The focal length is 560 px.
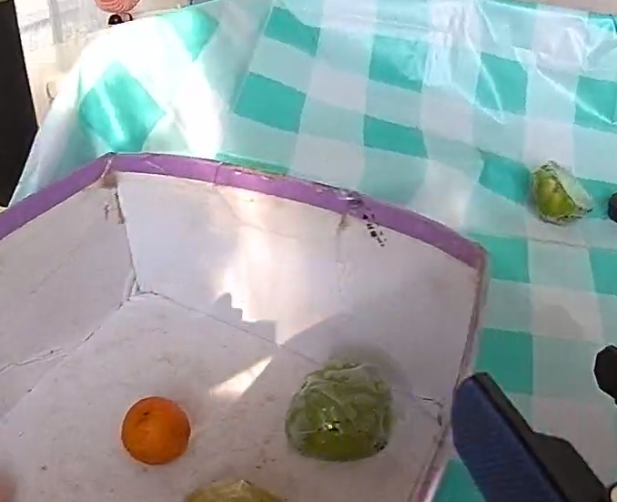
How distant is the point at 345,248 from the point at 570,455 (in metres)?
0.232

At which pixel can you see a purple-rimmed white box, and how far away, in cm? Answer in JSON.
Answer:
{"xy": [282, 197], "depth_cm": 31.6}

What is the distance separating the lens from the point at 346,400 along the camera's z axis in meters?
0.290

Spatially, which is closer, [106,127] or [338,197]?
[338,197]

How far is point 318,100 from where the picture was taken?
0.504 metres

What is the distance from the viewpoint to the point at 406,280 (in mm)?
299

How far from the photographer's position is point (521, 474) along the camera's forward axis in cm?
8.6

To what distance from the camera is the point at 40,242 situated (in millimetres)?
311

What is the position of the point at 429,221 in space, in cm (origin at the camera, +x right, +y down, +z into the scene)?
(6.0, -1.4, 27.4)

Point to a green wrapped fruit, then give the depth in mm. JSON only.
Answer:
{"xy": [337, 411], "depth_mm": 287}

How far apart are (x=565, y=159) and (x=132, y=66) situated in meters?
0.424

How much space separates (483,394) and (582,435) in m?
0.254

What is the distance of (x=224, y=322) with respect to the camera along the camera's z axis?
0.380 metres

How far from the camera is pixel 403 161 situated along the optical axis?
46.7 cm

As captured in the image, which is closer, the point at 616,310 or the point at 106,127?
the point at 106,127

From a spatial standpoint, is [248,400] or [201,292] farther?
[201,292]

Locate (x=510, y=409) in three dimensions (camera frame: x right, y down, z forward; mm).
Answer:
(38, 29, 97)

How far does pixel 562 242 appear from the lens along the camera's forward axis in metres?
0.456

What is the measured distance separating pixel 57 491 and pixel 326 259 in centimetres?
20.4
